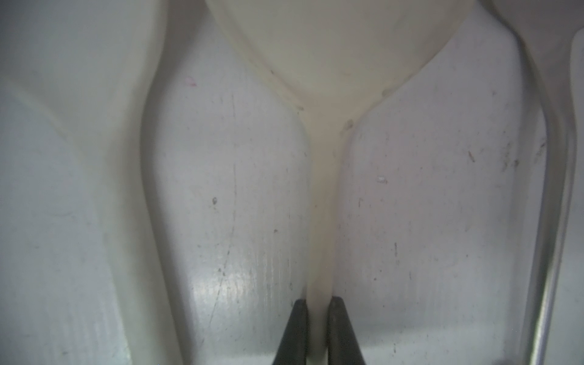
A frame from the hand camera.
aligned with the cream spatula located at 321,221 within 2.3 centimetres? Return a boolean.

False

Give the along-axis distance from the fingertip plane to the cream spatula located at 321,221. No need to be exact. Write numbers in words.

One centimetre

